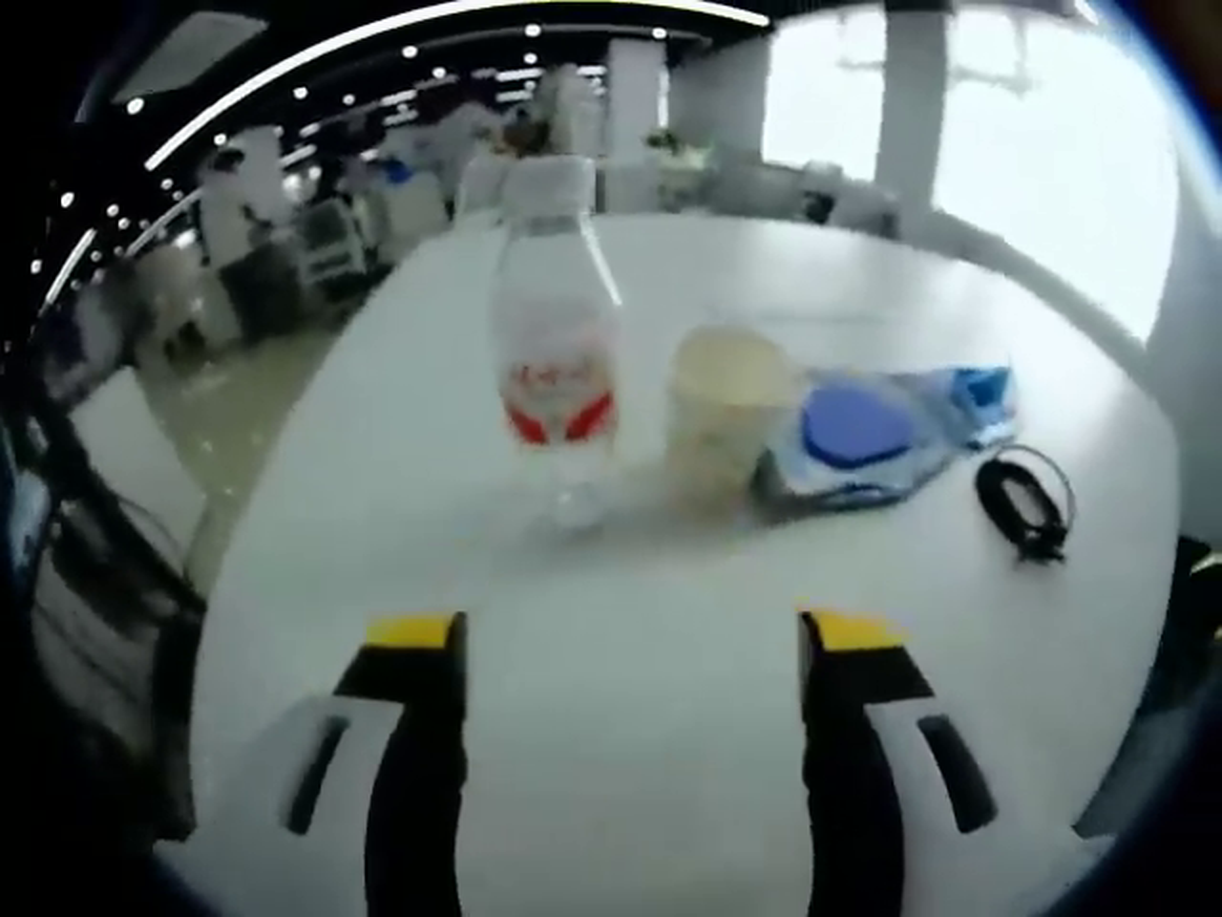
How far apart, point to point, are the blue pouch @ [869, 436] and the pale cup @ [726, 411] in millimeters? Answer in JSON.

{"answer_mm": 150}

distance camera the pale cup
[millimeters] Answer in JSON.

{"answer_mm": 176}

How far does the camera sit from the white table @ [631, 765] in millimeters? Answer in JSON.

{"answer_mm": 127}

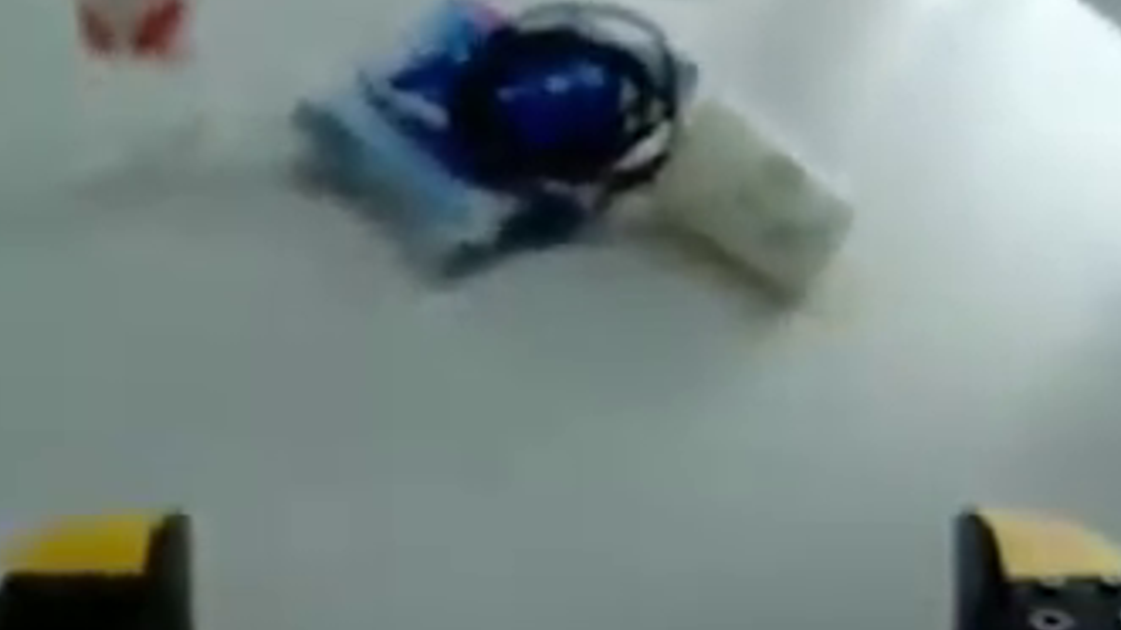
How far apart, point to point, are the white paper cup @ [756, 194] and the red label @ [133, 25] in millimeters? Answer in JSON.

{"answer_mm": 260}

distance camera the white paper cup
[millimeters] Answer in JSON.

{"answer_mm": 297}

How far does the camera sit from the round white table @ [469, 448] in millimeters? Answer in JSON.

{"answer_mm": 226}

